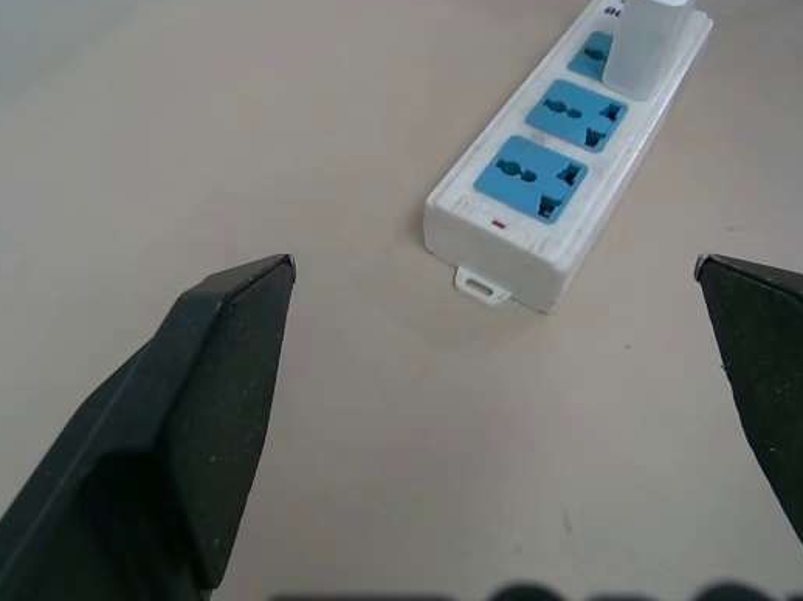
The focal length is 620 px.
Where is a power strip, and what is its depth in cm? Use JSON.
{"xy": [516, 217], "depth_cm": 22.1}
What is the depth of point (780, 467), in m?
0.079
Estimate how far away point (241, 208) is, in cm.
26.4
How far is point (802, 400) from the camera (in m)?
0.074
